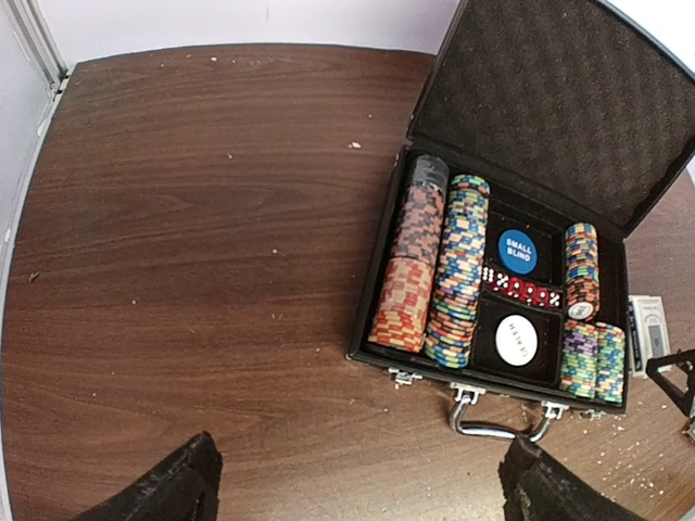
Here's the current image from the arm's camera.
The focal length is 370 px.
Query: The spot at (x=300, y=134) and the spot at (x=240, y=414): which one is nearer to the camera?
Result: spot at (x=240, y=414)
